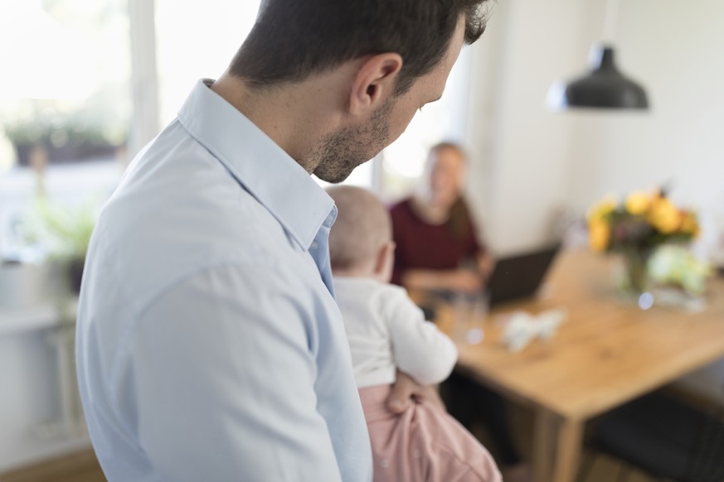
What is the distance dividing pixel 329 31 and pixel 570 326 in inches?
74.8

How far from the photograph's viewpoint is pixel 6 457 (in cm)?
252

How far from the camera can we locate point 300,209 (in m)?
0.70

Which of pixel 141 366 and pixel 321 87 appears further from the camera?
pixel 321 87

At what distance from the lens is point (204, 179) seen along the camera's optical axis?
0.63 metres

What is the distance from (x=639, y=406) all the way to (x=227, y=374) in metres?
2.21

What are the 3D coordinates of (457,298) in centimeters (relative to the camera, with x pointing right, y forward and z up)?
(34, 232, -21)

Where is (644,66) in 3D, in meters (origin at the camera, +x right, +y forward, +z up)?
(1.60, 3.71, 0.99)

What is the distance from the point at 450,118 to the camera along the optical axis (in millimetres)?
3816

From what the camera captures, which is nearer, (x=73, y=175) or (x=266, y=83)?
(x=266, y=83)

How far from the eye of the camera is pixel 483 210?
4.02 metres

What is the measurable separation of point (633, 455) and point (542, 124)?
93.9 inches

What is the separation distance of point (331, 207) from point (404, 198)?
7.53 ft

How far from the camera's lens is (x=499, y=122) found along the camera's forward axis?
3.84 m

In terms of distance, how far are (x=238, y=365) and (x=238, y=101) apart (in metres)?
0.29

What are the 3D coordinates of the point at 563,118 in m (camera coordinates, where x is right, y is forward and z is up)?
(1.27, 4.12, 0.77)

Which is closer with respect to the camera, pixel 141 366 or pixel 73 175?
pixel 141 366

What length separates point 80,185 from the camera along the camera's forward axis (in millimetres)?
2605

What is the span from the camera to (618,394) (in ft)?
5.96

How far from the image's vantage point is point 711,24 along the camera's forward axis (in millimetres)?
3354

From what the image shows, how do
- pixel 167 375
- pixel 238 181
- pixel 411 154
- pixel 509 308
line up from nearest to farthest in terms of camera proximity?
1. pixel 167 375
2. pixel 238 181
3. pixel 509 308
4. pixel 411 154

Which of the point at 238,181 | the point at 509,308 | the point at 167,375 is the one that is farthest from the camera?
the point at 509,308

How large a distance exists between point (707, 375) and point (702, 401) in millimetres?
139
